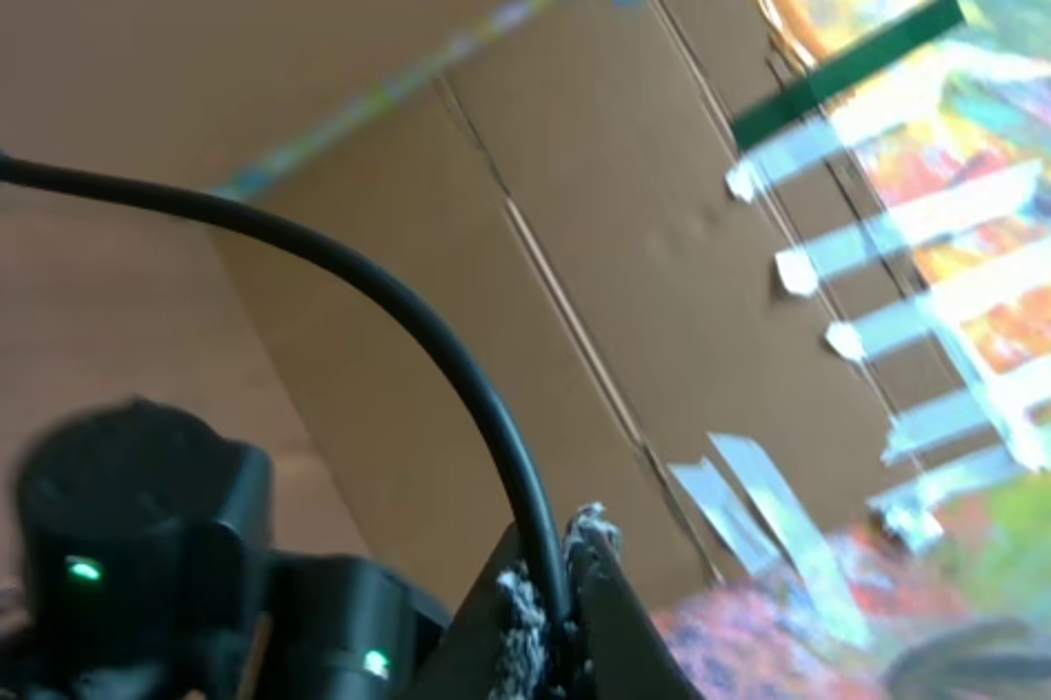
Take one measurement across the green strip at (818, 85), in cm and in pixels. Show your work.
True span ~ 30.9 cm
Edges: (734, 135), (956, 4)
Span in the image = sqrt((956 - 734)**2 + (135 - 4)**2) = 258 px
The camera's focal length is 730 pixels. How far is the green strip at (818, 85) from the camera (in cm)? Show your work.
Depth = focal length * true span / span in the image = 730 * 30.9 / 258 = 87.4 cm
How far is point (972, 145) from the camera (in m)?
0.887
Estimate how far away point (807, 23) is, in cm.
92.0
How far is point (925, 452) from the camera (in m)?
0.912
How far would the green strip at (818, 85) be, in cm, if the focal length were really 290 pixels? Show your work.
Depth = focal length * true span / span in the image = 290 * 30.9 / 258 = 34.7 cm
